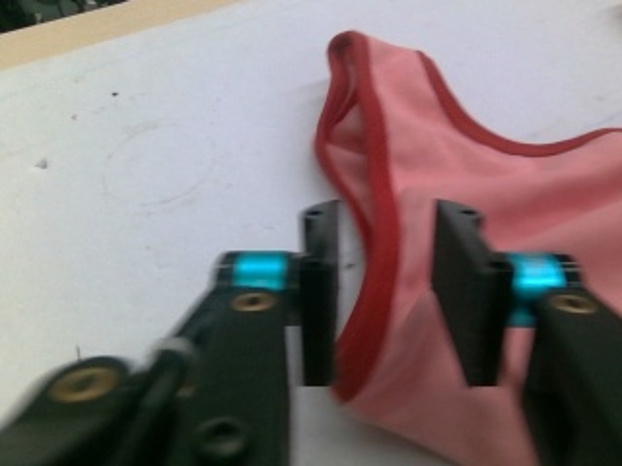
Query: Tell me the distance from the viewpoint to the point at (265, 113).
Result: 206 mm
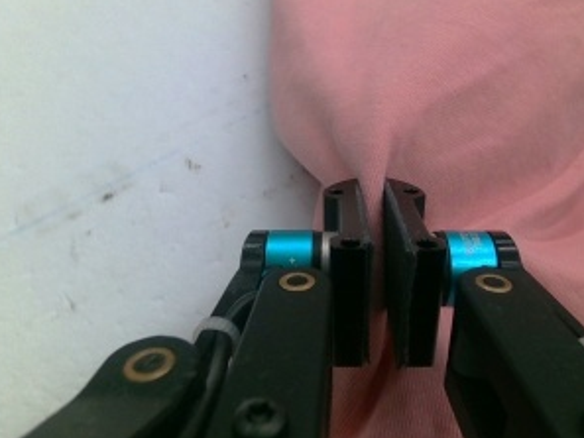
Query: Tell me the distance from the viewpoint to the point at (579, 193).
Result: 148 mm
